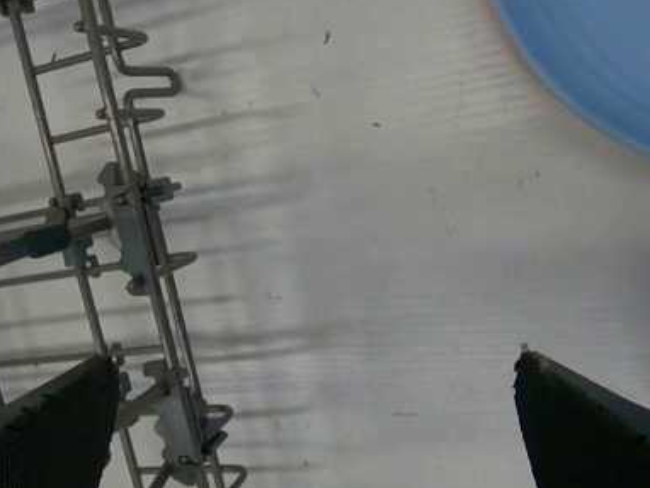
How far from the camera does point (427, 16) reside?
26.7 centimetres

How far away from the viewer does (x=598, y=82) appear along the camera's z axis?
225mm

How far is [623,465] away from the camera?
9.7cm

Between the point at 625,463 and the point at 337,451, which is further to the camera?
the point at 337,451

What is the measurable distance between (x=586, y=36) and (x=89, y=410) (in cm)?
19.7

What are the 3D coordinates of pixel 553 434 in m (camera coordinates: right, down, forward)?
(0.044, 0.037, 0.126)

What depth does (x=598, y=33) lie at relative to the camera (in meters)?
0.23

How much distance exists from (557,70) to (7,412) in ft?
0.62

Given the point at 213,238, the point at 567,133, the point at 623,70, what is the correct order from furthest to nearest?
1. the point at 213,238
2. the point at 567,133
3. the point at 623,70

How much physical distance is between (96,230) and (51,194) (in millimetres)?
123

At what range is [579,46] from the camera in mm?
229

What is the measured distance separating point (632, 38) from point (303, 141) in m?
0.13

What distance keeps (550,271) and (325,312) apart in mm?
98

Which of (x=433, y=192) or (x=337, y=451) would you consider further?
(x=337, y=451)

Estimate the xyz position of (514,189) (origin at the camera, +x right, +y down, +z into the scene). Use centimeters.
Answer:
(7.6, -2.2, 26.9)

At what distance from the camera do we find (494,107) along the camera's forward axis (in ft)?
0.87

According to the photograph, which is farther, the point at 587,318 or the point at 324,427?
the point at 324,427

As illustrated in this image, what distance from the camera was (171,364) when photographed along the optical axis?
0.23 metres

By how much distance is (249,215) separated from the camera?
303mm

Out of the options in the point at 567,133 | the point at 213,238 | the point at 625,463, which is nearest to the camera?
the point at 625,463

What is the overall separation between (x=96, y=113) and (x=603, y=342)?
24.6 cm

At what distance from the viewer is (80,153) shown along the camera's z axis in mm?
321

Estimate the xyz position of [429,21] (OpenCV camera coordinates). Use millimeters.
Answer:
(41, -87, 267)
